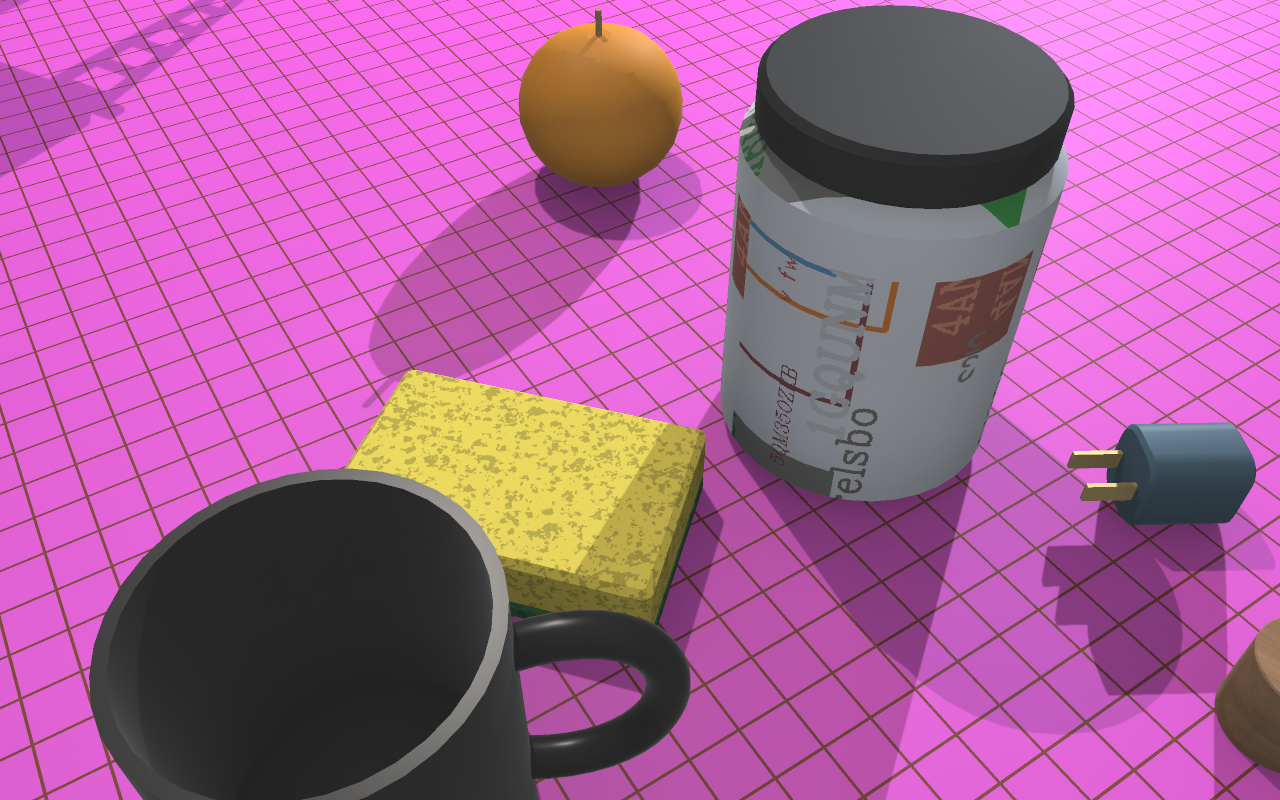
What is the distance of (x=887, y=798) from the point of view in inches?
10.61

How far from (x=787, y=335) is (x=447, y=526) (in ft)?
0.375

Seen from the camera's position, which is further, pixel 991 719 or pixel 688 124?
pixel 688 124

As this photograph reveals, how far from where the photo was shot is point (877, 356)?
11.28 inches

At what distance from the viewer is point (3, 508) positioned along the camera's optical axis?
0.334 metres

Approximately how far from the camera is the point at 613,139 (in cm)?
41.6

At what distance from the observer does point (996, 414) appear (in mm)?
362

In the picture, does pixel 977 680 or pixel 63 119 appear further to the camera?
pixel 63 119

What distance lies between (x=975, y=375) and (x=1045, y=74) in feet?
0.263

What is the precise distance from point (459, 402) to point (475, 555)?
0.373 ft

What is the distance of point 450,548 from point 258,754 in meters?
0.088

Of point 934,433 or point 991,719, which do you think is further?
point 934,433

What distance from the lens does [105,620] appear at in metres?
0.206

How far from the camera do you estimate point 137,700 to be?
0.212 m

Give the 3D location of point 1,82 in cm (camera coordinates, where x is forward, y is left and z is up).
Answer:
(51.4, 30.1, 15.0)

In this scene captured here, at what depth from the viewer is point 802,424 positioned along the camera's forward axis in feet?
1.029

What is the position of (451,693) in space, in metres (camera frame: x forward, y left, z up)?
(0.285, 0.049, -0.077)
